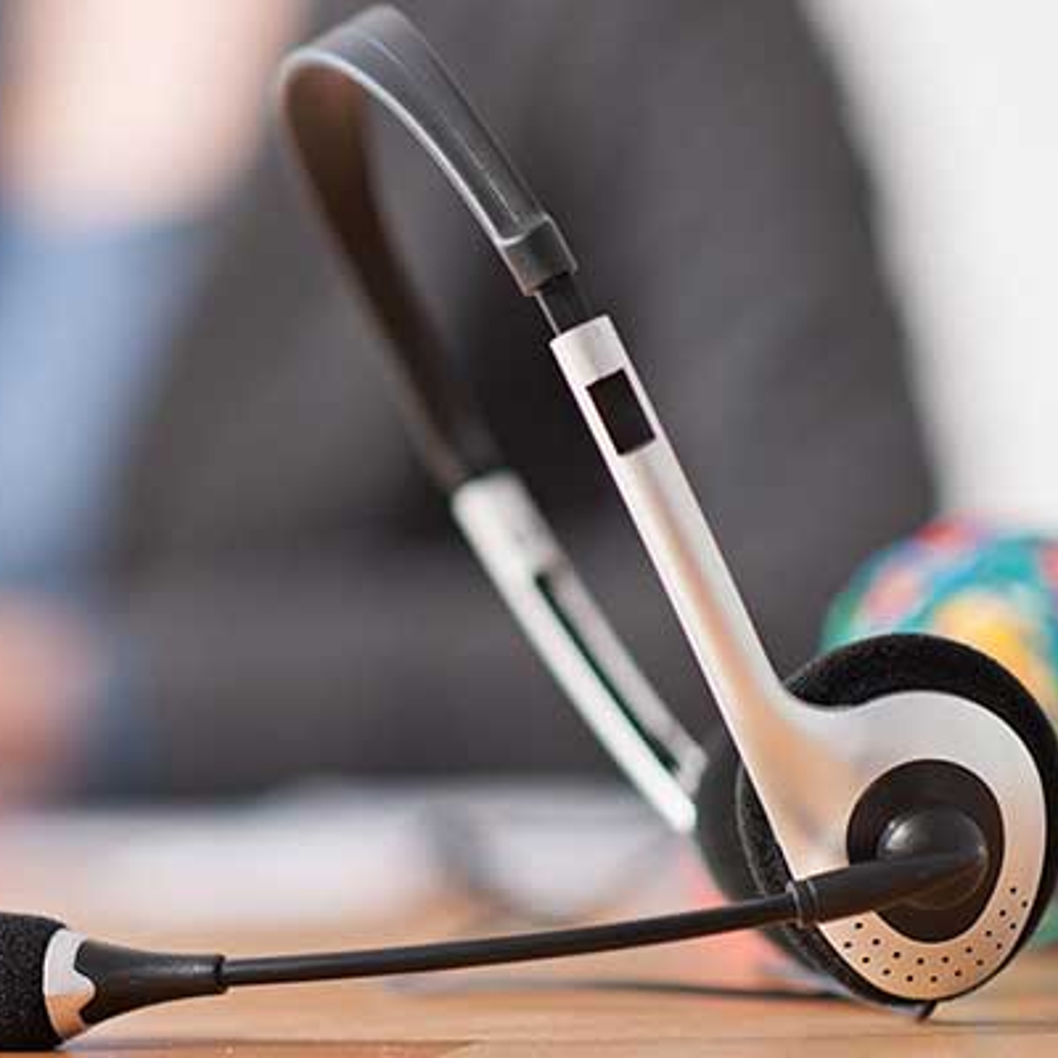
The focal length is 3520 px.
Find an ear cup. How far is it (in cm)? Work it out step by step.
Pixel: (858, 689)
Edges: (720, 882), (1014, 678)
Size in pixels = √((1014 − 720)² + (882 − 678)²) = 358 px
True size ≈ 5.5 cm
Distance = focal length × true size / size in pixels = 3520 × 5.5 / 358 = 54.1 cm
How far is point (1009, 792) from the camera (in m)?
0.537
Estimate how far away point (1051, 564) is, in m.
0.629
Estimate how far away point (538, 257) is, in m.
0.521
